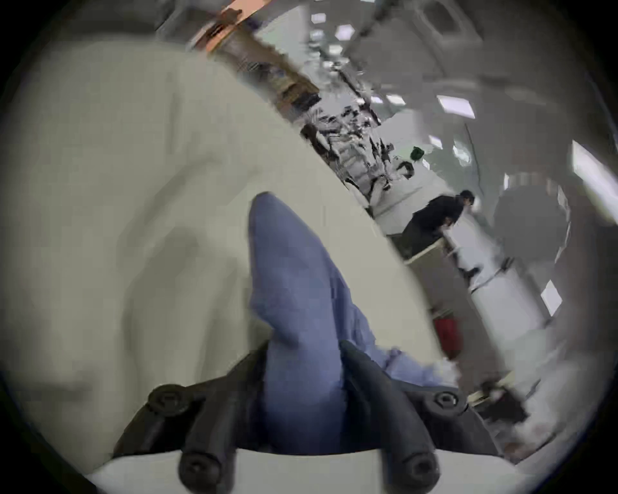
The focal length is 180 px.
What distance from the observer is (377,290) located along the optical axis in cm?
43.4

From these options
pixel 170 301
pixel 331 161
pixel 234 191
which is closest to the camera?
pixel 170 301

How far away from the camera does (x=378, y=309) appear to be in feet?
1.230

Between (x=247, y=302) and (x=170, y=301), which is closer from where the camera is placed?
(x=170, y=301)

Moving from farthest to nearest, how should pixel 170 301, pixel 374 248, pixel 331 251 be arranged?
pixel 374 248 → pixel 331 251 → pixel 170 301

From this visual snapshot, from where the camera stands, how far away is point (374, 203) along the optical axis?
2.661 m

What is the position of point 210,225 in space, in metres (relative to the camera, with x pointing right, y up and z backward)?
(-0.099, 0.023, -0.166)

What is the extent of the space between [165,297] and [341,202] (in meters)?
0.666

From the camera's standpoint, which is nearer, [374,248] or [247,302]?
[247,302]

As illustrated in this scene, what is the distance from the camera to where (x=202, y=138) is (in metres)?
0.216

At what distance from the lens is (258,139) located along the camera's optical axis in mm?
394

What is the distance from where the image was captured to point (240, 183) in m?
0.240

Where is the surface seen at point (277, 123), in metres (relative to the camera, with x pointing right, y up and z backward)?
(-0.142, 0.561, -0.691)

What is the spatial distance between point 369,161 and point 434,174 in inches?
54.64

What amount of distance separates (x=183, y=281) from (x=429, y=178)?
4.034 meters

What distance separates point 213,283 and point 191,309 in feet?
0.100

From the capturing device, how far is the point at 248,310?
153mm

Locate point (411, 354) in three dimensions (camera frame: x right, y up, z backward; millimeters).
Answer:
(273, -285, -385)

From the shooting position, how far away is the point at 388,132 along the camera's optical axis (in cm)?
466.7

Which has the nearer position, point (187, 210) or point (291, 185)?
point (187, 210)

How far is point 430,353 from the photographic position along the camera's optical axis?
0.536 m

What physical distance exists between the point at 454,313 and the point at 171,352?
52.35 inches

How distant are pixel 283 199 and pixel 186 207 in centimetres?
18.9
